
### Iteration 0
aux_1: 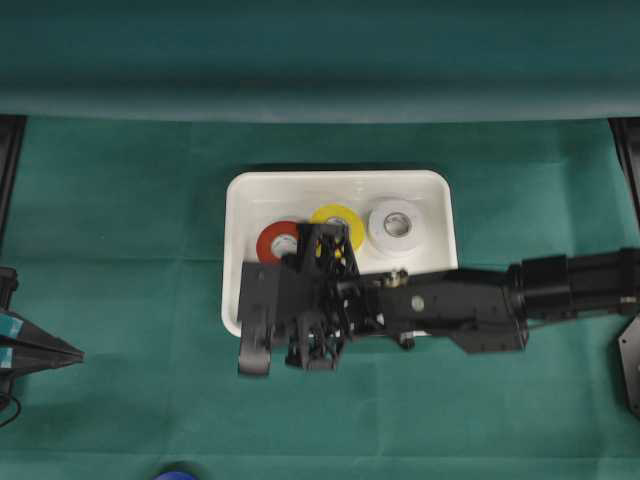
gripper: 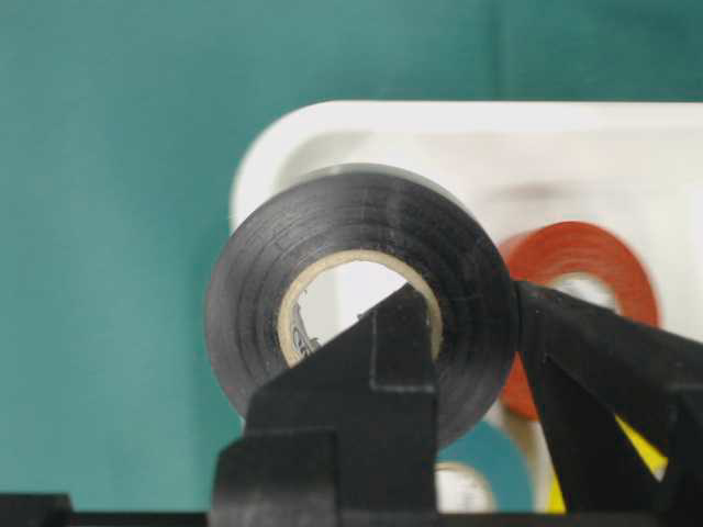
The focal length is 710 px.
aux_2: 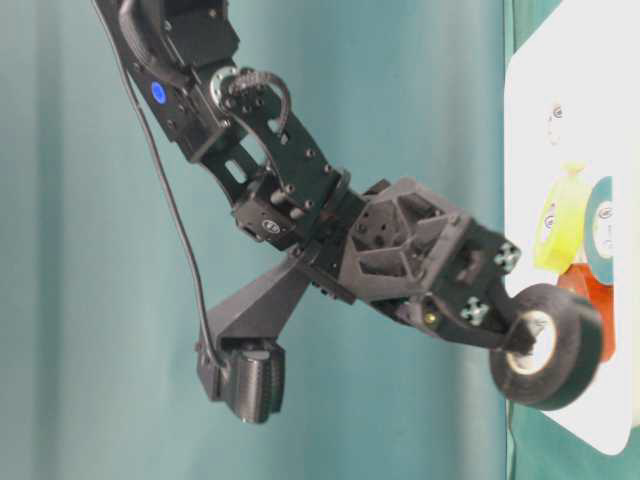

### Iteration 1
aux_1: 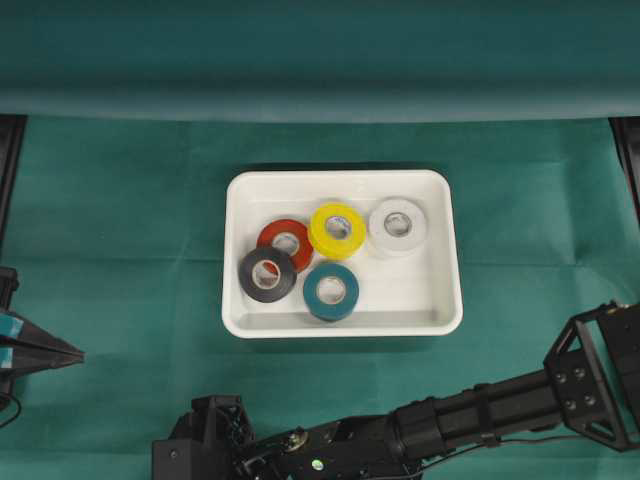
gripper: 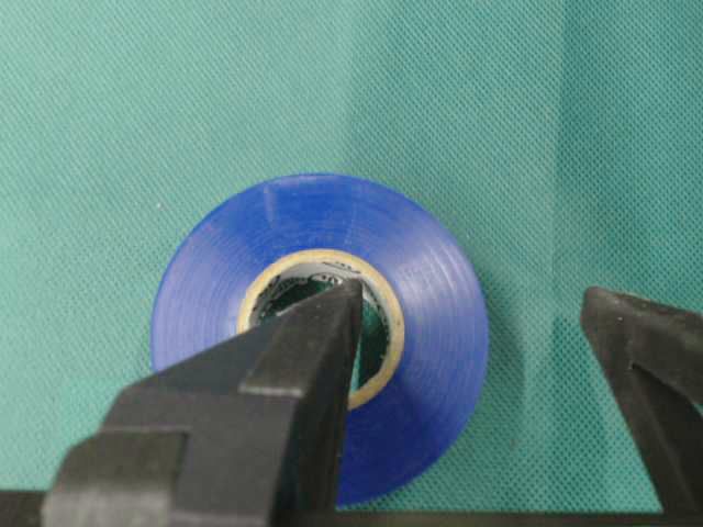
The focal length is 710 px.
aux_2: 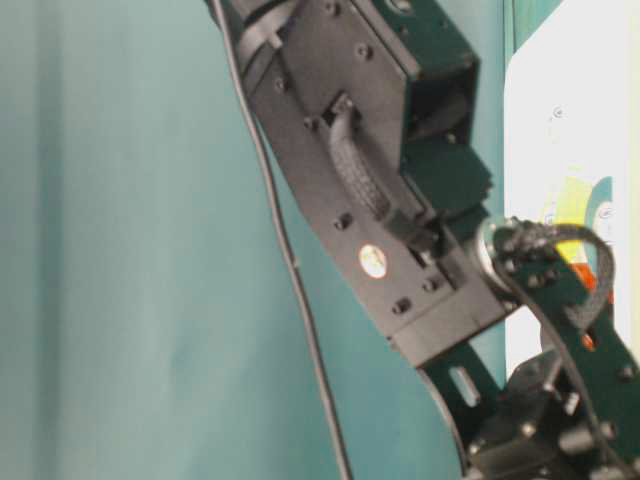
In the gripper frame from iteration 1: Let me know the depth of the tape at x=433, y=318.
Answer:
14.9 cm
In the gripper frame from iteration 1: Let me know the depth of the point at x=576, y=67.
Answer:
19.1 cm
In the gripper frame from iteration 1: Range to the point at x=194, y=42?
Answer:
18.7 cm
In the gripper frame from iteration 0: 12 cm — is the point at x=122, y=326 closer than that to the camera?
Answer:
No
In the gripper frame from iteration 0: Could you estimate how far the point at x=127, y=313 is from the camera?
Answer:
22.9 cm
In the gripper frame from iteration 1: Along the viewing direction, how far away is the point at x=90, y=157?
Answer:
17.8 cm
